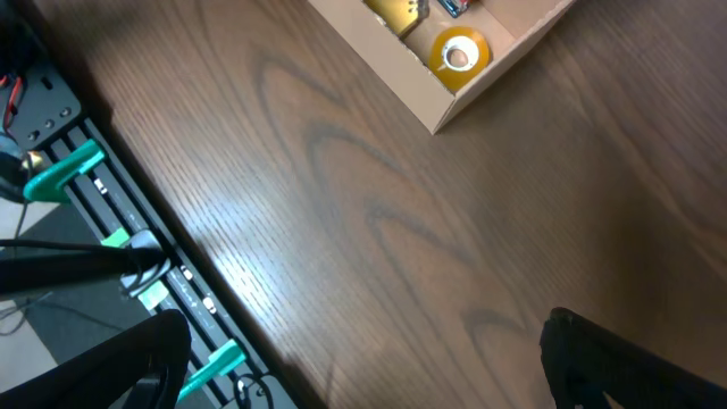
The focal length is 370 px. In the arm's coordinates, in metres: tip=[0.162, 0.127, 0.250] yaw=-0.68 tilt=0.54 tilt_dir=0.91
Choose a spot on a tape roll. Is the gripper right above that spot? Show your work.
Tape roll: pixel (460, 56)
Spot straight below the gripper: (364, 268)
Offset right in the picture ≈ 0.094 m
Offset up in the picture ≈ 0.206 m
Picture right, in the arm's axes = (cos(yaw), sin(yaw)) = (cos(-0.68), sin(-0.68)) = (0.778, -0.629)
Picture up, in the arm's axes = (-sin(yaw), cos(yaw)) = (0.629, 0.778)
Move = offset right * picture right + offset up * picture up = 0.094 * (0.778, -0.629) + 0.206 * (0.629, 0.778) = (0.203, 0.101) m
Target = tip + move = (0.162, 0.127) + (0.203, 0.101) = (0.365, 0.228) m
Length of the move = sqrt(0.203^2 + 0.101^2) = 0.227 m
Lined up (within 0.02 m)? 0.227 >= 0.02, so no
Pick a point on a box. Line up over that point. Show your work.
Box: pixel (514, 22)
Spot straight below the gripper: (364, 268)
Offset right in the picture ≈ 0.151 m
Offset up in the picture ≈ 0.246 m
Picture right, in the arm's axes = (cos(yaw), sin(yaw)) = (cos(-0.68), sin(-0.68)) = (0.778, -0.629)
Picture up, in the arm's axes = (-sin(yaw), cos(yaw)) = (0.629, 0.778)
Move = offset right * picture right + offset up * picture up = 0.151 * (0.778, -0.629) + 0.246 * (0.629, 0.778) = (0.272, 0.096) m
Target = tip + move = (0.162, 0.127) + (0.272, 0.096) = (0.434, 0.223) m
Length of the move = sqrt(0.272^2 + 0.096^2) = 0.288 m
Lined up to begin with (within 0.02 m)? 0.288 >= 0.02, so no
